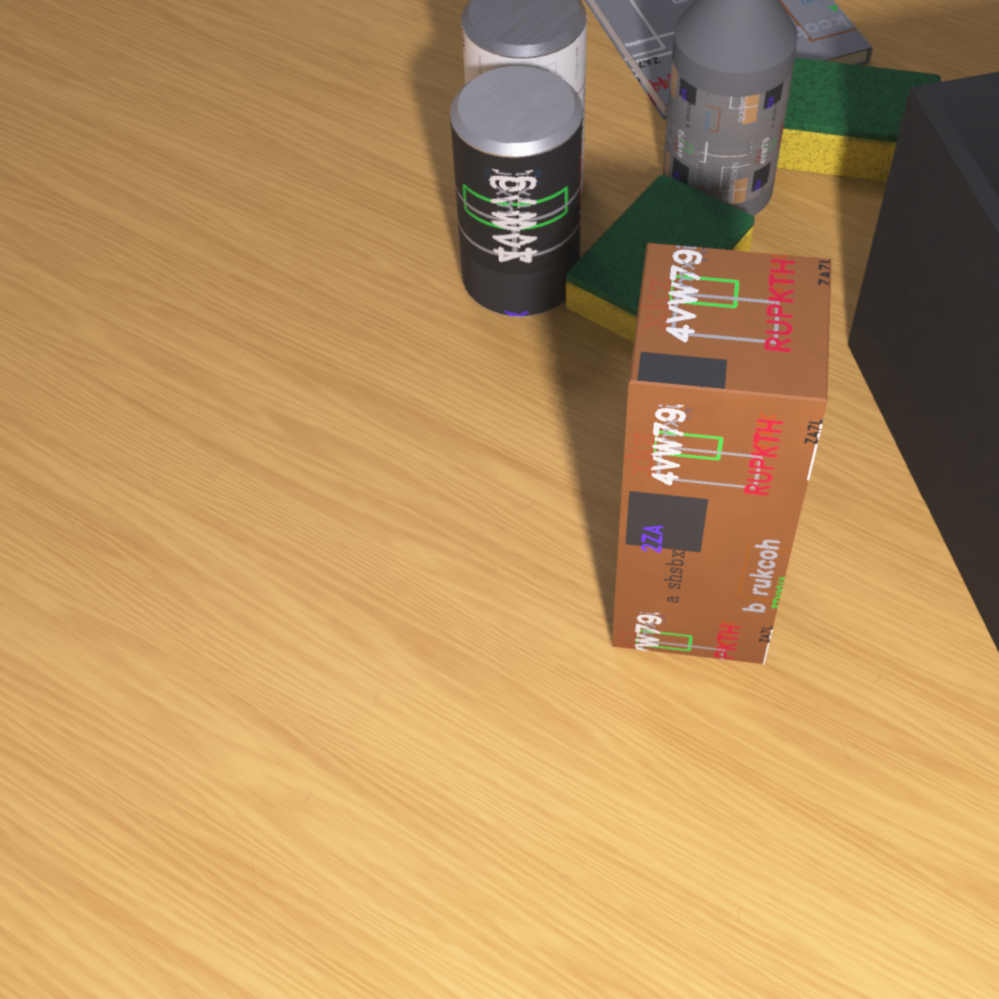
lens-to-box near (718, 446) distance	546 millimeters
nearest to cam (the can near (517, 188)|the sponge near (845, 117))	the can
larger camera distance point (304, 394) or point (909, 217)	point (304, 394)
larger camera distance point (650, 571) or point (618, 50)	point (618, 50)
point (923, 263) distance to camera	667 millimeters
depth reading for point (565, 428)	756 millimeters
